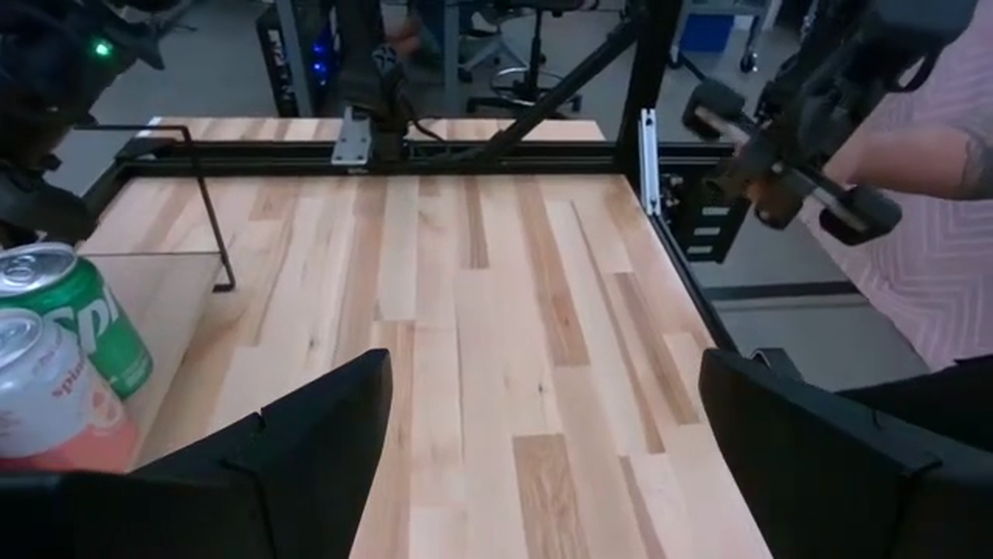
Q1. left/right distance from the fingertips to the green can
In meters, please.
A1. Left: 0.295 meters.

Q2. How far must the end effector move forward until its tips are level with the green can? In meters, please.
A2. 0.199 meters.

